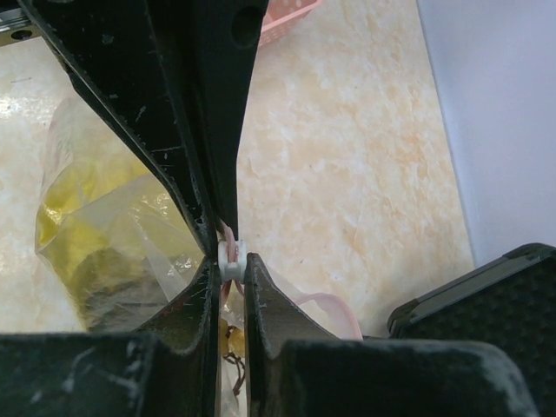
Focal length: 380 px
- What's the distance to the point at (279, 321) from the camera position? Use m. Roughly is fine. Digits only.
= 0.08
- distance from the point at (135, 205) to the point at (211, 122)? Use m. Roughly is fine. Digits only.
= 0.11
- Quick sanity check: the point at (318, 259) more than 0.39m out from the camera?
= Yes.
